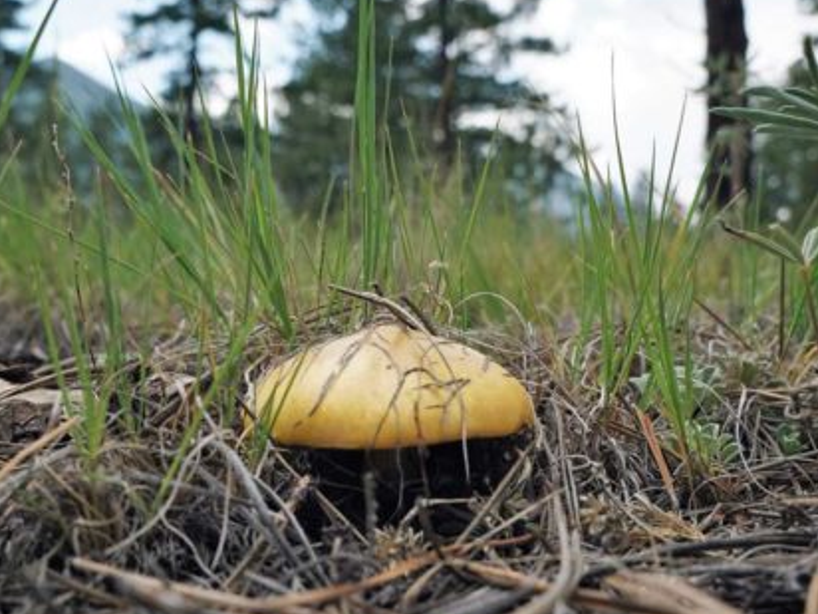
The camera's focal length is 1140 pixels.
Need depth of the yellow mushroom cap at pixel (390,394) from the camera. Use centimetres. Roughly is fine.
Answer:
It's 32 cm away.
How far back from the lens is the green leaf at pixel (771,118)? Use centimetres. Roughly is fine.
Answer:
It's about 34 cm away.
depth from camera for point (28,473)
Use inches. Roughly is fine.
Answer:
Looks like 12 in.
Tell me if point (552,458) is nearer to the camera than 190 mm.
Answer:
no
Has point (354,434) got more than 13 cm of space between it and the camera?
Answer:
yes
